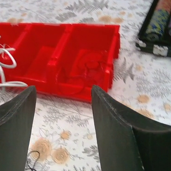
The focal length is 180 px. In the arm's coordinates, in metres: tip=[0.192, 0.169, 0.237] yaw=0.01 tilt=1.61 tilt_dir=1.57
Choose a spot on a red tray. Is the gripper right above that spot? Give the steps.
Red tray: at (88, 41)
Where the gripper would land: (96, 163)
Offset right in the image ~ 0.014 m (measured parallel to the ground, though from here the point appears left of the landing spot)
Offset up in the image ~ 0.277 m
Image right, in the arm's axes = (cos(yaw), sin(yaw)) = (cos(0.01), sin(0.01)) = (1.000, 0.010)
Image up, in the arm's axes = (-sin(yaw), cos(yaw)) = (-0.010, 1.000)
Move = offset right * image right + offset up * image up = 0.014 * (1.000, 0.010) + 0.277 * (-0.010, 1.000) = (0.011, 0.277) m
New position = tip + move = (0.192, 0.169) + (0.011, 0.277) = (0.203, 0.446) m
Length of the move = sqrt(0.011**2 + 0.277**2) = 0.277 m
Lined up (within 0.02 m)? 0.277 >= 0.02, so no
